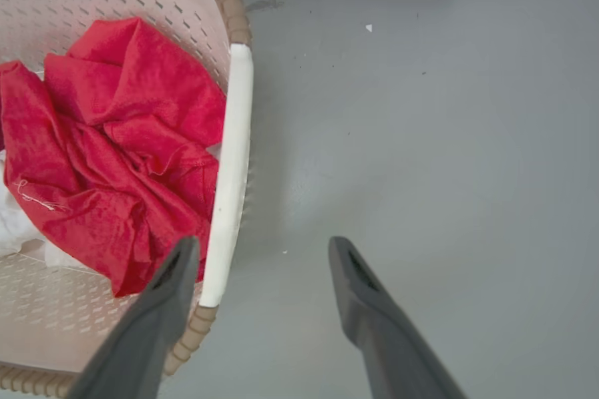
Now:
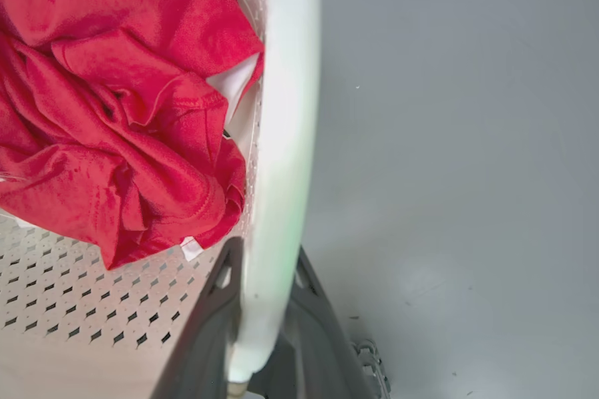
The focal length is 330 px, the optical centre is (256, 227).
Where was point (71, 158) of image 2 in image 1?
moved
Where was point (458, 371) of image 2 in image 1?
out of view
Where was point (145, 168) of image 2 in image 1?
moved
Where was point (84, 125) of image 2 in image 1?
moved
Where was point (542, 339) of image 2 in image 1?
out of view
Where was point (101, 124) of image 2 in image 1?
moved
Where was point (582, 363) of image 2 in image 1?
out of view
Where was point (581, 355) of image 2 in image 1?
out of view
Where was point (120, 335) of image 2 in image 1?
out of view
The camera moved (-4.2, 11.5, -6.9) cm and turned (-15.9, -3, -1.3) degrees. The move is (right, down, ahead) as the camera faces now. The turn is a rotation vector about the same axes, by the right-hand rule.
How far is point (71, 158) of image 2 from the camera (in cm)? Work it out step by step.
Match in image 1: it moved, so can't triangulate
Depth by eye ≈ 18.6 cm
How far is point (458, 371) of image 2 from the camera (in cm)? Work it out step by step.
Match in image 1: out of view, so can't triangulate
Depth by eye ≈ 29.8 cm
